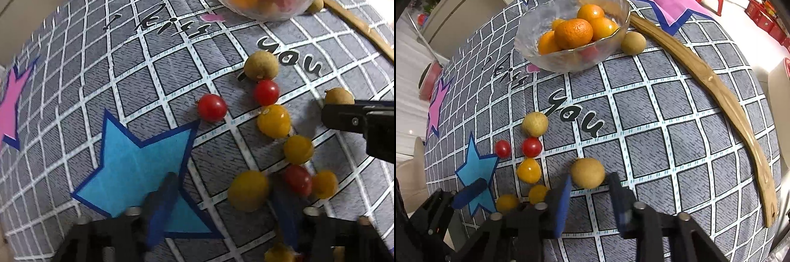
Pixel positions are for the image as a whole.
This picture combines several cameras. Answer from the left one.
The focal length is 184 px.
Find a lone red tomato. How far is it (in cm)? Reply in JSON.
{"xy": [212, 107], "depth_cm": 12.2}
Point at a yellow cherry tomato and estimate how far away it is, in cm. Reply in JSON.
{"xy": [248, 194], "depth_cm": 10.4}
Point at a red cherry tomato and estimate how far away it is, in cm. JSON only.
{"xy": [297, 179], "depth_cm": 10.6}
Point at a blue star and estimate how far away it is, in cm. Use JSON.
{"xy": [137, 162], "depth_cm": 12.6}
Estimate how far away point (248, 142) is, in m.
0.130
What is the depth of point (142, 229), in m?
0.068
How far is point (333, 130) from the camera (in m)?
0.132
